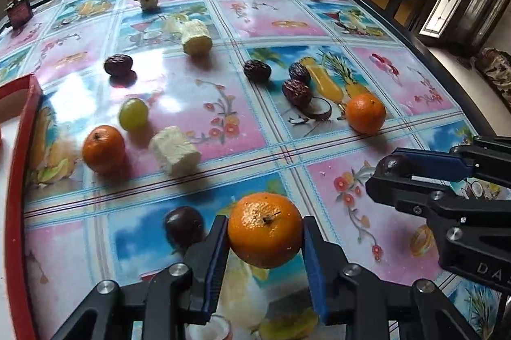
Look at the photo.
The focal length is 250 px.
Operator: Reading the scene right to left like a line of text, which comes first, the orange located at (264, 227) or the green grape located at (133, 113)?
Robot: The orange.
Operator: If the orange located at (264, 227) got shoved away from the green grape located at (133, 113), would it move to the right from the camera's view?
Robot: Yes.
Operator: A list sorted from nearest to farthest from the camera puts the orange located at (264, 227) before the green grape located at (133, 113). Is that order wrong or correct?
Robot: Correct.
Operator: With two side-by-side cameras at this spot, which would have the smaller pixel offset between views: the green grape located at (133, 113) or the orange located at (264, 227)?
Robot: The green grape.
